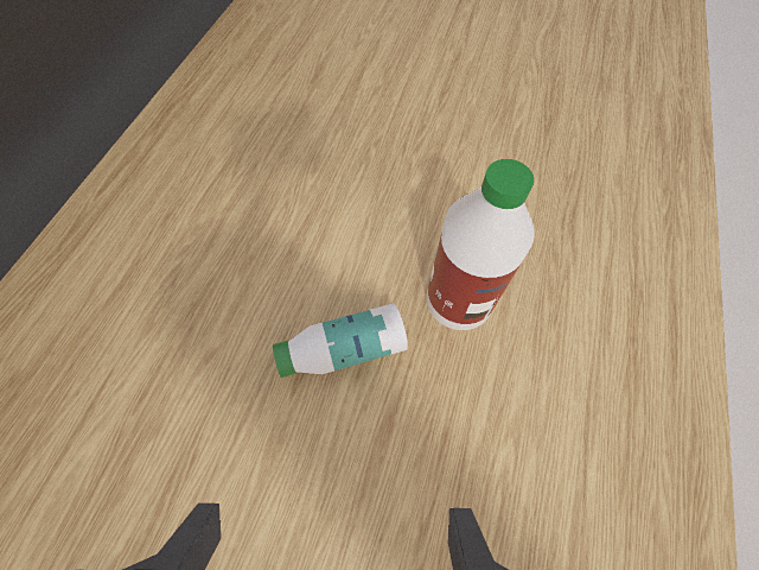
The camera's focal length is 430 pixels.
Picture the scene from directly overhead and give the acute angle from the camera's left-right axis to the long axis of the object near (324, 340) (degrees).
17°
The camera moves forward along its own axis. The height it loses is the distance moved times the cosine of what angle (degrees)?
28°
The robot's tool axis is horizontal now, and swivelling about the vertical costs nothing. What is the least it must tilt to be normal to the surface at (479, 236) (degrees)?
29°
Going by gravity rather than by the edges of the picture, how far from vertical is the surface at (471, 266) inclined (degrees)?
1°
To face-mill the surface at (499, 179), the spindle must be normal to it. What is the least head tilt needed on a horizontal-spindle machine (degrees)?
90°
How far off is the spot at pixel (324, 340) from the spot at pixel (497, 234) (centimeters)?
16.3 cm
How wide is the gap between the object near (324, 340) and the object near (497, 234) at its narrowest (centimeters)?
3.7 cm
